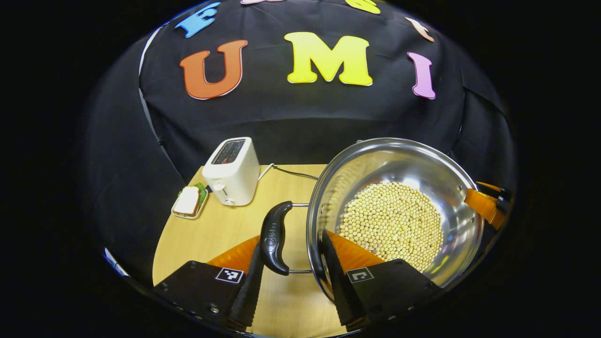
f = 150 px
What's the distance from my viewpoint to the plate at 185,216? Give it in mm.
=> 379 mm
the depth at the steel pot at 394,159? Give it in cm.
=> 20 cm
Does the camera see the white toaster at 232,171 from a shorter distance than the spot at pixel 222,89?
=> yes
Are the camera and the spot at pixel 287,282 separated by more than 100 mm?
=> yes
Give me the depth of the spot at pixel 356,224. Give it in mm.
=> 179 mm
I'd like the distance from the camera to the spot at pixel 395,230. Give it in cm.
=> 16 cm
